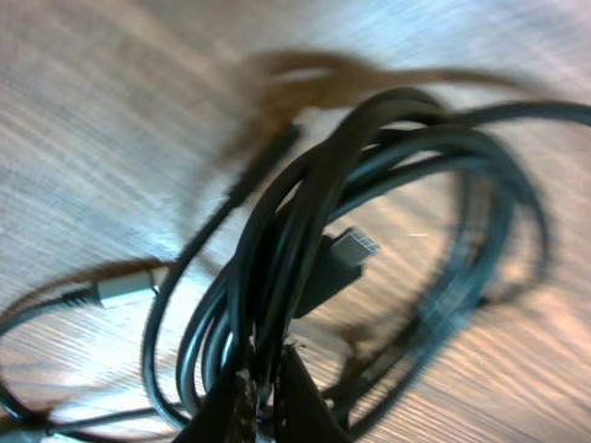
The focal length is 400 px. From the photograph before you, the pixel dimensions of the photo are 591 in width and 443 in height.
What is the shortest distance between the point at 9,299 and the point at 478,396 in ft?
0.749

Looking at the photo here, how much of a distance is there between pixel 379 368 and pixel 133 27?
0.173 metres

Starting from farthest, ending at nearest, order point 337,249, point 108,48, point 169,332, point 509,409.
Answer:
point 509,409, point 169,332, point 337,249, point 108,48

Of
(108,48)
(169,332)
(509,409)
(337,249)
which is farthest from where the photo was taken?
(509,409)

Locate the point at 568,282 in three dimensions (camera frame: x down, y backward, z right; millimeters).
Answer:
(26, -174, 114)

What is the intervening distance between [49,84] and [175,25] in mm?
43

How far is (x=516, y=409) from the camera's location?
0.221 m

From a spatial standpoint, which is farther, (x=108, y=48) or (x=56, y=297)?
(x=56, y=297)

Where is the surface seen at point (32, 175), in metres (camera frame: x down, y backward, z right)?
(-0.016, -0.131, -0.090)

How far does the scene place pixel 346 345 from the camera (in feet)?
0.607

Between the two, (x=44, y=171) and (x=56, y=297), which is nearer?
(x=44, y=171)

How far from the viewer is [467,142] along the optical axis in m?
0.124

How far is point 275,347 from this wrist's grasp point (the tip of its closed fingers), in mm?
4

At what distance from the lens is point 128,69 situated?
11.6 centimetres

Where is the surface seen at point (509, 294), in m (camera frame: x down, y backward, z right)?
(0.031, -0.175, 0.091)

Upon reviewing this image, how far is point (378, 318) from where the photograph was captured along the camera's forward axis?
0.177 m

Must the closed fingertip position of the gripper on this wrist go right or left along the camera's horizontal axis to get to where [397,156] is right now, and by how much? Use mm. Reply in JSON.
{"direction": "right", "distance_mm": 36}

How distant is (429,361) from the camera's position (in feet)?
0.632

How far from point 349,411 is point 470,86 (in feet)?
0.512

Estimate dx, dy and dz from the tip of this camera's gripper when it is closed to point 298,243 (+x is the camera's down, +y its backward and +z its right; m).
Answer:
(-0.028, -0.005, 0.008)

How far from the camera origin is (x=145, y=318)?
168 millimetres

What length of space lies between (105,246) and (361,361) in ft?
0.411

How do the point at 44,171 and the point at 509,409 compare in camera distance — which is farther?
the point at 509,409

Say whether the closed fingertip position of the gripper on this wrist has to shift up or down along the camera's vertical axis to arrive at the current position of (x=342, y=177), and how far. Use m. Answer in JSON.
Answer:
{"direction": "up", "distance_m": 0.045}

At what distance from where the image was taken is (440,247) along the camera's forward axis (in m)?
0.159

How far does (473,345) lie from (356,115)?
5.19 inches

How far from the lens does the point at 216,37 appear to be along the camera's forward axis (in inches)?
4.47
